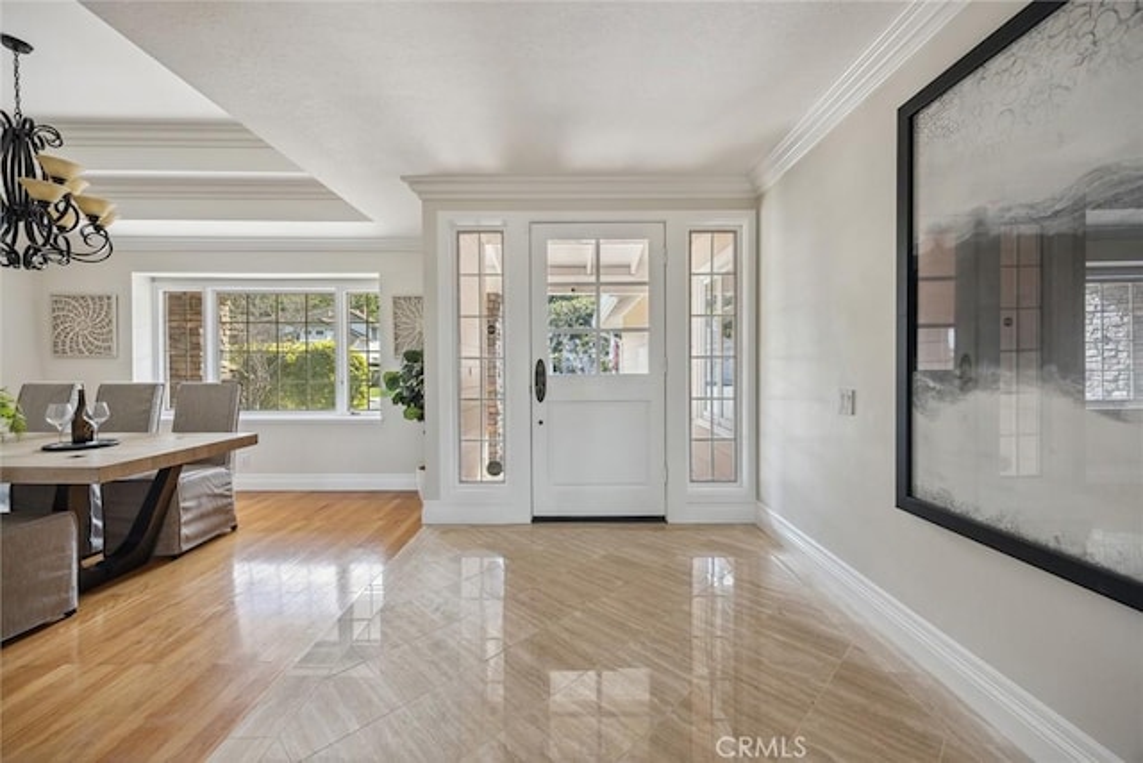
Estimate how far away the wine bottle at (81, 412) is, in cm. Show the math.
Endpoints: (82, 385), (82, 444)
Actual size: about 32.9 cm
Apparent size = 444 - 385 = 59 px
Focal length: about 560 px
Depth = focal length * actual size / apparent size = 560 * 32.9 / 59 = 312.3 cm
